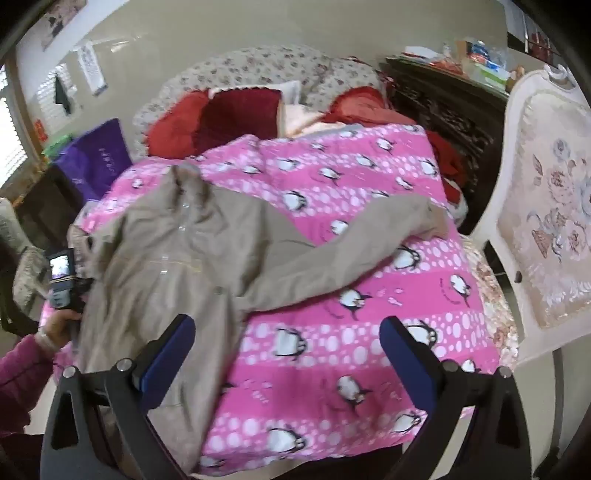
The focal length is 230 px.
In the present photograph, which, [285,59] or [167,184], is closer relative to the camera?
[167,184]

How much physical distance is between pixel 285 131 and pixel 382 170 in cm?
41.6

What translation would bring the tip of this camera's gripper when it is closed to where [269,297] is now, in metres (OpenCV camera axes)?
(-0.024, 0.027, 0.183)

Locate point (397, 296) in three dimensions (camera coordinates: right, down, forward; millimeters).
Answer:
(166, 66, 302)

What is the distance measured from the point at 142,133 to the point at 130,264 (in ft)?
3.388

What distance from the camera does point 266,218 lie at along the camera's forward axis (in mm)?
384

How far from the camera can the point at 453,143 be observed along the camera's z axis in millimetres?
557

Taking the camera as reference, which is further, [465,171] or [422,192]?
[465,171]

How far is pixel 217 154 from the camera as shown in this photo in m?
0.605

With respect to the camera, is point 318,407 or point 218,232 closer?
point 318,407

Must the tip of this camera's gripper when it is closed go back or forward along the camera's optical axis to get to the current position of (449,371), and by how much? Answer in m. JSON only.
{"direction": "back", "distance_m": 0.071}

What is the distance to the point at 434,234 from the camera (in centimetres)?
33.7

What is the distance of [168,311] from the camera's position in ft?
1.092

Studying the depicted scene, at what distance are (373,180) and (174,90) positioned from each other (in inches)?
42.84

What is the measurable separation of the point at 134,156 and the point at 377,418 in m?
1.558

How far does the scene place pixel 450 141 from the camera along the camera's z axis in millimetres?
575

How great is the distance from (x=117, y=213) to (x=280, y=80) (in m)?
0.839

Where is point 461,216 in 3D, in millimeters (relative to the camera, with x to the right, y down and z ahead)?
(507, -101, 502)

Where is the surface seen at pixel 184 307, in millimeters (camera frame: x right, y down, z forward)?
(-164, 89, 332)

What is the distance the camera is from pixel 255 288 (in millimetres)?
325

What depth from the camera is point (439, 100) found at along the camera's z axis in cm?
55.5

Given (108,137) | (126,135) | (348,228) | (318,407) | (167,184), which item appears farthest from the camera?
(126,135)

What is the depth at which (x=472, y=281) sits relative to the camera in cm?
29.5

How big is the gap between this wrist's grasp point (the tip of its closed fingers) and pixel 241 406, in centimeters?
20.2

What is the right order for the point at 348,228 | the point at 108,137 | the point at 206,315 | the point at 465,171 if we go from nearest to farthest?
1. the point at 206,315
2. the point at 348,228
3. the point at 465,171
4. the point at 108,137

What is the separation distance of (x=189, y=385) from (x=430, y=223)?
44.0cm

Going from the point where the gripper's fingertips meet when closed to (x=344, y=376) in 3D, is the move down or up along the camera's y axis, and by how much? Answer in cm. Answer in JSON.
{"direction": "down", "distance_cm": 12.9}
